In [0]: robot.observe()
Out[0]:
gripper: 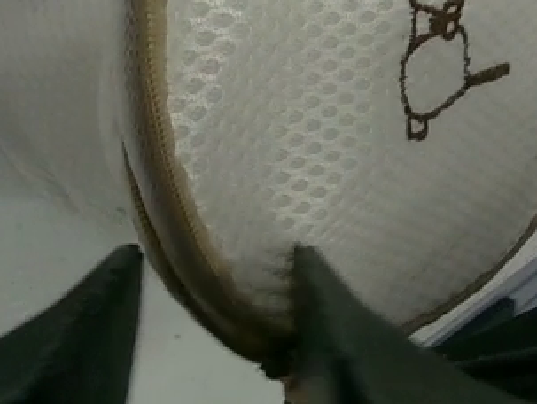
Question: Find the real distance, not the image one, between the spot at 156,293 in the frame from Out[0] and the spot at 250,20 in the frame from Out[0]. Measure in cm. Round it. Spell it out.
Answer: Twenty centimetres.

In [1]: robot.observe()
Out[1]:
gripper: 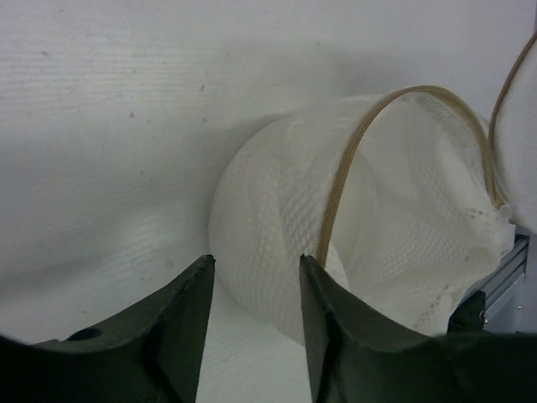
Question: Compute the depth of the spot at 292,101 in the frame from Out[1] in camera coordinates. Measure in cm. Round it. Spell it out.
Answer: Twenty-four centimetres.

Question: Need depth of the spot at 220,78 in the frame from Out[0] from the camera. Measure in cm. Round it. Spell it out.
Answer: Twelve centimetres.

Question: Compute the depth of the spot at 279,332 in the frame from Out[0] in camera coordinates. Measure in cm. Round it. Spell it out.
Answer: Fourteen centimetres.

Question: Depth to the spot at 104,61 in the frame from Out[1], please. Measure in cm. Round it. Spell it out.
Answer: Seventeen centimetres.

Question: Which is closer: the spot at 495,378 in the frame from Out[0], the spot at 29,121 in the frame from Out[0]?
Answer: The spot at 495,378 in the frame from Out[0].

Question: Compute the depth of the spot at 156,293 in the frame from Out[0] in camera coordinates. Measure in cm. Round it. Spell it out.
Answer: Thirty centimetres.

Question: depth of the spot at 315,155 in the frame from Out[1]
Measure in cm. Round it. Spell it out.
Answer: Sixteen centimetres.

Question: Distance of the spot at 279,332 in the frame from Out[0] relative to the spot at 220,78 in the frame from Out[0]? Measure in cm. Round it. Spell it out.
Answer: Five centimetres.

